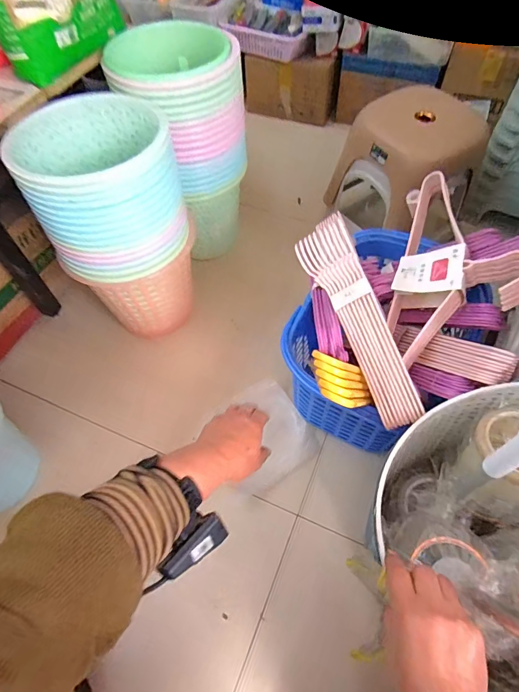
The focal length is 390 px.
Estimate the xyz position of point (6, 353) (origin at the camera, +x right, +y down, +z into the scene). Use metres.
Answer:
(-0.640, 0.018, 0.997)

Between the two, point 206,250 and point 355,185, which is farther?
point 355,185

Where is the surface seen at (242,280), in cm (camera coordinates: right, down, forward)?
(-5.2, -19.8, 119.2)

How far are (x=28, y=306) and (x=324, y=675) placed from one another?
1.010 meters

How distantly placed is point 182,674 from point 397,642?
1.525ft

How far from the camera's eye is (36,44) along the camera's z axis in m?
0.666

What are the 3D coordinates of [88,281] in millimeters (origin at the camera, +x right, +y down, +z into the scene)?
(-340, -129, 784)

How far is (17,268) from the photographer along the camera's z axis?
0.924 meters

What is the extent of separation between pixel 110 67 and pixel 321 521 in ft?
3.195

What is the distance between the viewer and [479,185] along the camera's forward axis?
1146mm

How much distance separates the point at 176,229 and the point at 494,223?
2.874 ft

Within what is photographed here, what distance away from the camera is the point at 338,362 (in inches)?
20.86

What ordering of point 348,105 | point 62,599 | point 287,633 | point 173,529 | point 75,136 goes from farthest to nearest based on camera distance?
point 348,105 → point 75,136 → point 287,633 → point 173,529 → point 62,599

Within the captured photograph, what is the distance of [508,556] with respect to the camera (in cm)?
47.2

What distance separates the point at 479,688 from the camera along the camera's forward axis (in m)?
0.327

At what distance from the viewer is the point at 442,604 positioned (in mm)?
350

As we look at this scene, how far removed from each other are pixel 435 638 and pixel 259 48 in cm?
162.4

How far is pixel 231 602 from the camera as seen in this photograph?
68.7cm

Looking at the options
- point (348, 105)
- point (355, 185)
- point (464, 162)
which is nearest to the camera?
point (464, 162)

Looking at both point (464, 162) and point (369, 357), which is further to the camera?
point (464, 162)

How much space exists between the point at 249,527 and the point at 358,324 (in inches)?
17.26

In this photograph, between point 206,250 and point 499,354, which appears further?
point 206,250

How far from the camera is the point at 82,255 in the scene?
2.370ft
